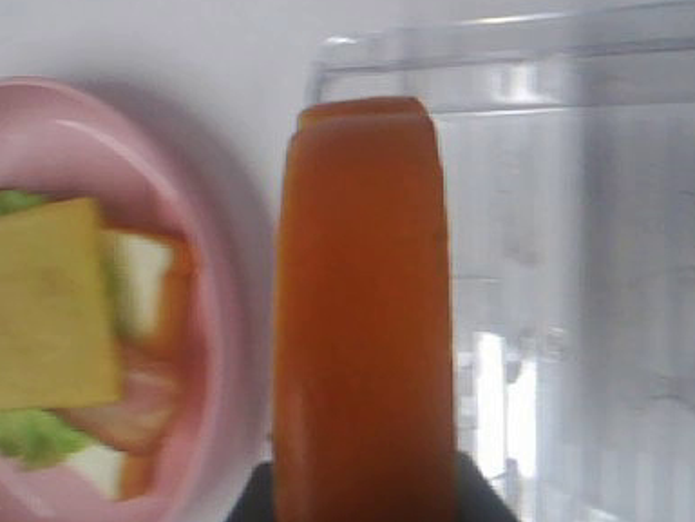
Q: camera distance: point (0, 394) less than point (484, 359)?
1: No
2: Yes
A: 1
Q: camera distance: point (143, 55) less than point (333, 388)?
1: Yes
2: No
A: 2
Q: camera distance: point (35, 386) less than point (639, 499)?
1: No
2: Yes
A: 1
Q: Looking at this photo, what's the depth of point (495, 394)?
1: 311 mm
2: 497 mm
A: 1
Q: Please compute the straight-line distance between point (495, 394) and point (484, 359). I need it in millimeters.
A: 12 mm.
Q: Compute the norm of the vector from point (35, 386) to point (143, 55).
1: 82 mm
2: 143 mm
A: 2
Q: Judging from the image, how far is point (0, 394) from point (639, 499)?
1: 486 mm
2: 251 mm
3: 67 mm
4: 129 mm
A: 2
